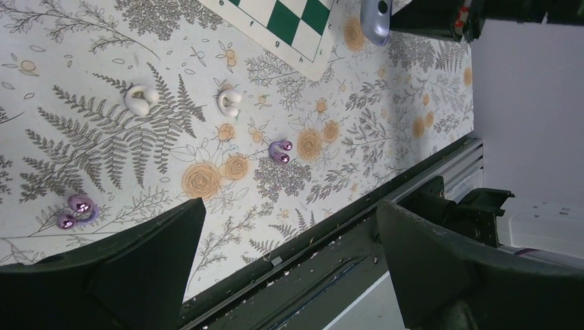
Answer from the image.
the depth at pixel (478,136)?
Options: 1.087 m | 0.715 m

0.715 m

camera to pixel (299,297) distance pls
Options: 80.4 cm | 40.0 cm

40.0 cm

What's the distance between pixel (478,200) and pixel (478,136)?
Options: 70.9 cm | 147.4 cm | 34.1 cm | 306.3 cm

34.1 cm

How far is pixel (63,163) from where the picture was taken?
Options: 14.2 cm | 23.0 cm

23.0 cm

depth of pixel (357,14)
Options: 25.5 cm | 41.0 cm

41.0 cm

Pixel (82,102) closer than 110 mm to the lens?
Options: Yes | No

No

